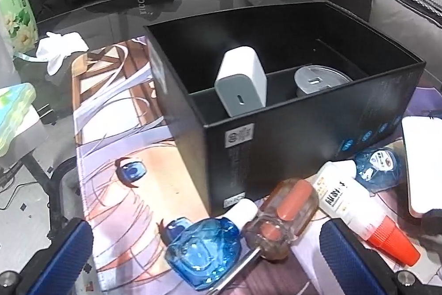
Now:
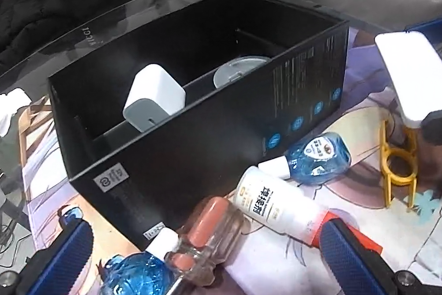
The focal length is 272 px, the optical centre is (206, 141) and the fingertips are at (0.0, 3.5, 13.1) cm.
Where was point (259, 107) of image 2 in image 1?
[341, 115]
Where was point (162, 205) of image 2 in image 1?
[249, 177]
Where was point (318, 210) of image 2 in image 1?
[380, 210]
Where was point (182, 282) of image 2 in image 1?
[258, 252]
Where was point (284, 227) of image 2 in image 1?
[349, 221]
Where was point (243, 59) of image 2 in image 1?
[319, 67]
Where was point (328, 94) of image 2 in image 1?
[392, 118]
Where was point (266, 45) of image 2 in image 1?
[344, 61]
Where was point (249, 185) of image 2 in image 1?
[327, 177]
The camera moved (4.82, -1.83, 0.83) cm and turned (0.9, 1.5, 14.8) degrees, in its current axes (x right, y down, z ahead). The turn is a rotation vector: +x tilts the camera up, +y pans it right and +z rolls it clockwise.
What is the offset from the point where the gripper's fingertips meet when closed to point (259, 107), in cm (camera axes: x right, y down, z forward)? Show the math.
Match in image 1: (341, 115)
Lens distortion: too large to triangulate
Estimated depth ~ 13.6 cm
Right of the camera = (x - centre x) * depth / focal length = (259 - 206) * 13.6 / 272 = 2.6 cm
Down from the camera = (y - centre y) * depth / focal length = (107 - 141) * 13.6 / 272 = -1.7 cm
From the fingertips = (right, down, depth) - fingertips = (2.6, -1.7, 13.6) - (0.0, 3.5, 13.1) = (2.6, -5.2, 0.5) cm
If I closed now, would that point be between the fingertips? no
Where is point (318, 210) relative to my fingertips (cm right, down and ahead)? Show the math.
Match in image 1: (380, 210)
Lens distortion: too large to triangulate
Estimated depth ~ 12.3 cm
Right of the camera ~ 5.5 cm
Down from the camera ~ 3.4 cm
From the fingertips = (right, down, depth) - fingertips = (5.5, 3.4, 12.3) - (0.0, 3.5, 13.1) = (5.5, -0.1, -0.8) cm
If I closed now, would that point be between the fingertips? no
